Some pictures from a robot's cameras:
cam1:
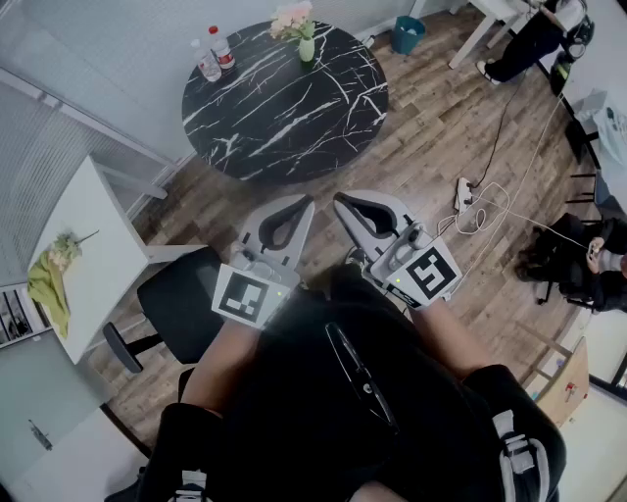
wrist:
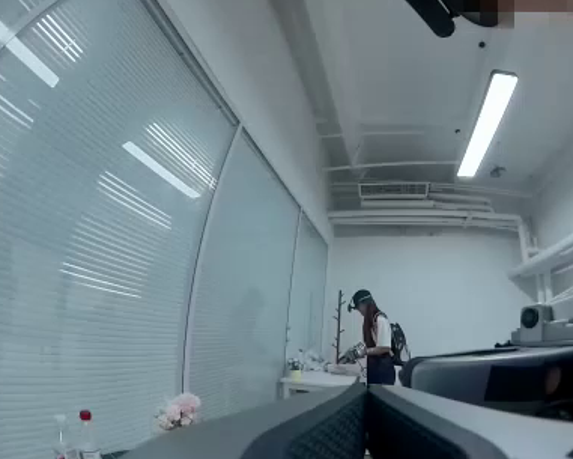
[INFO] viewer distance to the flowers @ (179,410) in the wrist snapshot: 1.7 ft.
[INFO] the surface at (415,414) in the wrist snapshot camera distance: 0.2 ft.
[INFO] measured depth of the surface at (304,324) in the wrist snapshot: 7.4 ft.
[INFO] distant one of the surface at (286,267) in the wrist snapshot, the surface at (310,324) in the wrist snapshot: The surface at (310,324) in the wrist snapshot.
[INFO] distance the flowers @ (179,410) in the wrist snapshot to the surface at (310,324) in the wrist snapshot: 6.8 ft.
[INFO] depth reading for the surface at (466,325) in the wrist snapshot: 7.0 ft.
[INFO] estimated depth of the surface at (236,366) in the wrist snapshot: 4.2 ft.
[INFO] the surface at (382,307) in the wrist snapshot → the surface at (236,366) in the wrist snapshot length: 7.0 ft.
